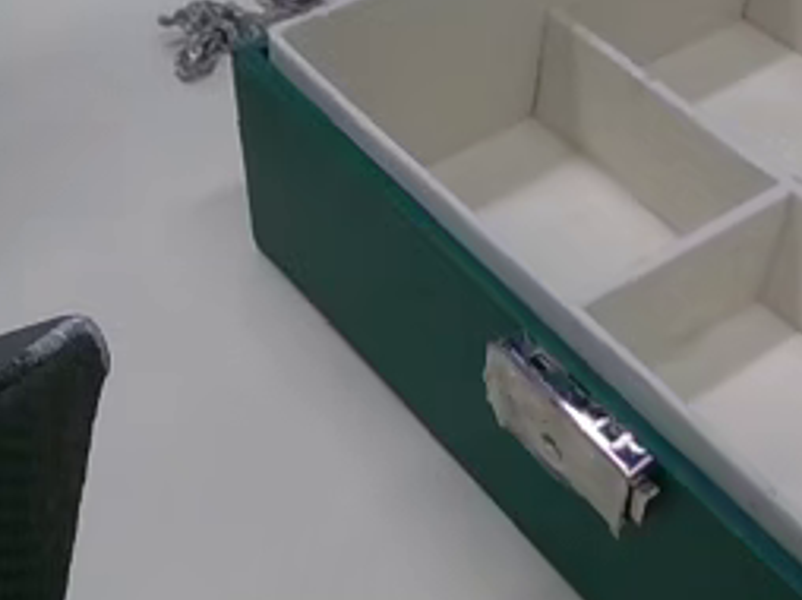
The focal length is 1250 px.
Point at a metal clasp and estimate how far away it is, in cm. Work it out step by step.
Location: (538, 399)
Edge pixels: (487, 354), (645, 503)
Apparent span = sqrt((645 - 487)^2 + (503 - 354)^2) = 217 px
True span: about 3.6 cm
Depth = focal length * true span / apparent span = 1250 * 3.6 / 217 = 20.7 cm
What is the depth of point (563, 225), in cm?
29.9
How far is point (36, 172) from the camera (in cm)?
31.6
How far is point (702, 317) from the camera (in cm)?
26.9
